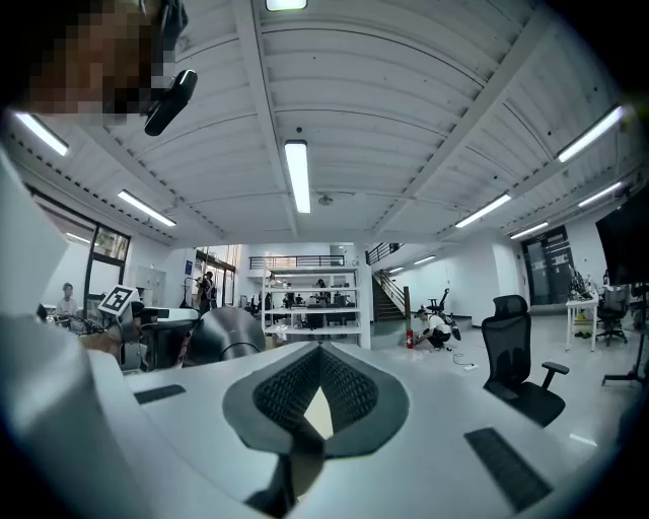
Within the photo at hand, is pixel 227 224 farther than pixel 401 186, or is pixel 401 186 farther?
pixel 227 224

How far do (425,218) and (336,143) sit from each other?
8.831 ft

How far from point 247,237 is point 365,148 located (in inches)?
126.32

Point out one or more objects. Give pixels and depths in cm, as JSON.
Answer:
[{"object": "crouching person", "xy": [437, 330], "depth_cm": 250.1}]

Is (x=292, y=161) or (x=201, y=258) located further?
(x=201, y=258)

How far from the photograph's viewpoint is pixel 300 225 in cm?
342.5

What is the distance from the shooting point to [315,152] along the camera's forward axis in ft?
5.198

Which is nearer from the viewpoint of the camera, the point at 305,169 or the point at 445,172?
the point at 305,169

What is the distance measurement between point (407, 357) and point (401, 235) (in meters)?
2.889

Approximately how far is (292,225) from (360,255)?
1603mm

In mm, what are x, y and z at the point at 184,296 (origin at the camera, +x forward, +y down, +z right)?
(3908, 993, -4404)

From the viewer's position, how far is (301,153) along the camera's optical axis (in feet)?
3.994

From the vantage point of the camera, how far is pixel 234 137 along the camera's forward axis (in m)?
1.241

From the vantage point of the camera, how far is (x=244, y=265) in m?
6.120

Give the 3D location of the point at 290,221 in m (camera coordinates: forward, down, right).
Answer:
(2.885, -0.854, -0.602)

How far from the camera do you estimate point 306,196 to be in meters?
1.853

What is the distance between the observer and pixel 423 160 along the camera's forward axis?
1570 millimetres

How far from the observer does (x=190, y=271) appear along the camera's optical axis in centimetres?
424.3
